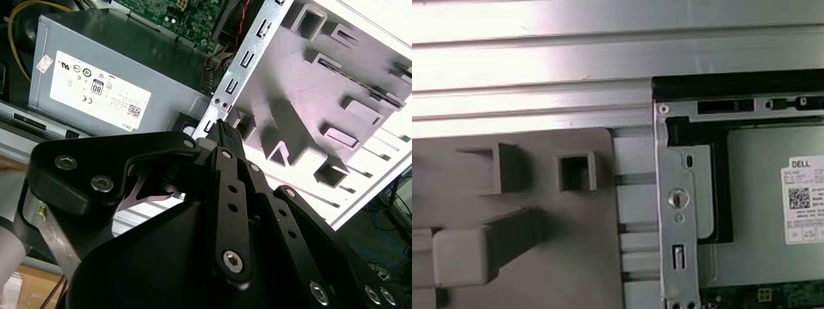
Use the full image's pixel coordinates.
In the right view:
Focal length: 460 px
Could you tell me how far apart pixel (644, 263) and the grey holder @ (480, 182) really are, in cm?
15.0 centimeters.
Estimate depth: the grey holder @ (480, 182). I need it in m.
0.387 meters.
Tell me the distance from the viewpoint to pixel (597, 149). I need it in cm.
38.0 centimeters.
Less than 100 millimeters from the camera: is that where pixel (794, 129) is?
No.
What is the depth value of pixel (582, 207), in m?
0.380 meters.
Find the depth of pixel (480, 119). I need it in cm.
39.5 centimeters.
